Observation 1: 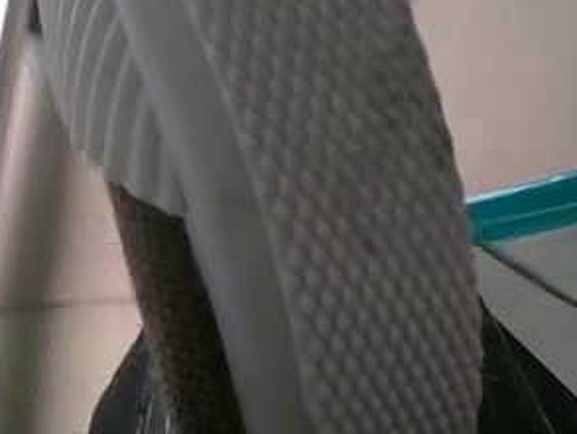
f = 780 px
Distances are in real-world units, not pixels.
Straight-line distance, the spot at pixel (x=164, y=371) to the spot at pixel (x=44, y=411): 16.5in.
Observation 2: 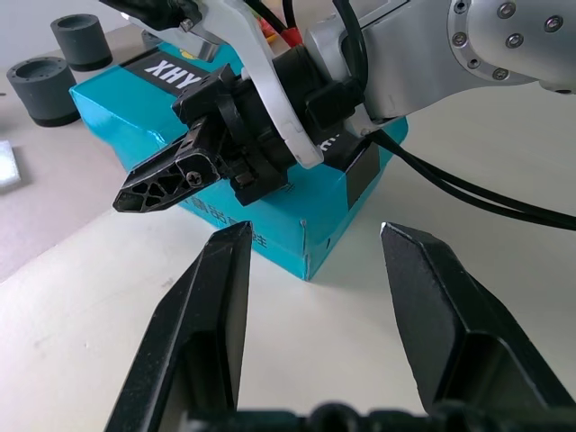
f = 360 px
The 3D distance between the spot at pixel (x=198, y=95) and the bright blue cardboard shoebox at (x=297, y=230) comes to 3.7in.
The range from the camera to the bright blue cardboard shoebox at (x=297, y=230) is 8.5in.
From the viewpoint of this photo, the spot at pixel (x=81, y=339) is 9.8in away.
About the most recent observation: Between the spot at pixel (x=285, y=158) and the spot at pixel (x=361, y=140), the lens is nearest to the spot at pixel (x=285, y=158).
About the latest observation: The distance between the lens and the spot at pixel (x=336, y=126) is 6.6in.
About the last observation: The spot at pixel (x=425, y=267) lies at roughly 2.9in from the camera.
